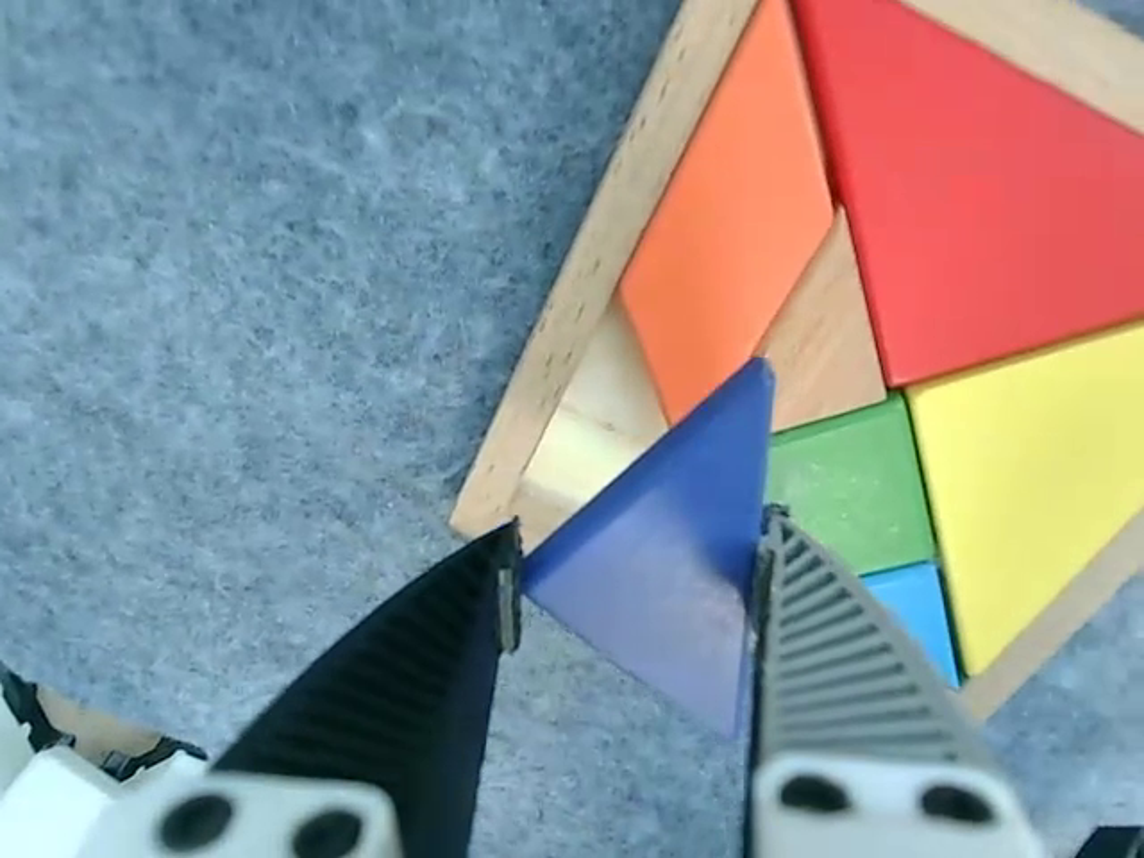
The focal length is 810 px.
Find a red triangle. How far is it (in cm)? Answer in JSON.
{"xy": [984, 179], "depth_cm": 12.3}
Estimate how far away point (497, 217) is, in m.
0.14
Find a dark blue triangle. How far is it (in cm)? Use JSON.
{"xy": [671, 483], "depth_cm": 11.7}
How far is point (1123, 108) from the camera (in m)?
0.12
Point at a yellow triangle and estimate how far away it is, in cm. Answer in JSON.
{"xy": [1019, 483], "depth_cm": 14.6}
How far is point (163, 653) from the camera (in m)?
0.19
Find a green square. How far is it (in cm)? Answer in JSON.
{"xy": [841, 492], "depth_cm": 14.8}
